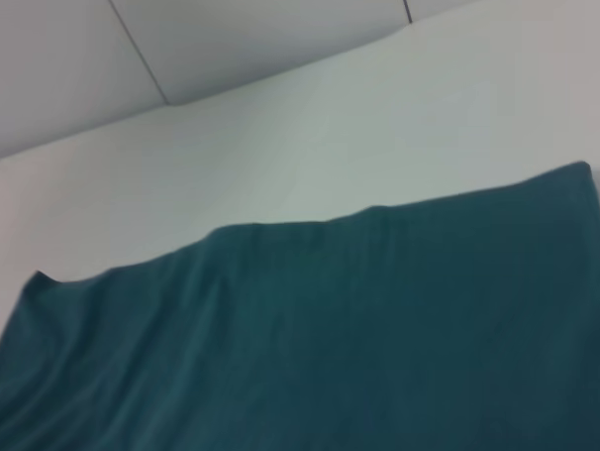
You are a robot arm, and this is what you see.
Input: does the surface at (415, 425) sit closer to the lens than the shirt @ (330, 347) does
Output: Yes
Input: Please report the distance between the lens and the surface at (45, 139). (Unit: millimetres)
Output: 1020
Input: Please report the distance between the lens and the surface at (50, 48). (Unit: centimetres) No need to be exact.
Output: 91
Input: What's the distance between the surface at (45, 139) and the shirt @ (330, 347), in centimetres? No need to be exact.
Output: 80
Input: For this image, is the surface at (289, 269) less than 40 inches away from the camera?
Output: Yes
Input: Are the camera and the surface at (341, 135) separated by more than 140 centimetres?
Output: No
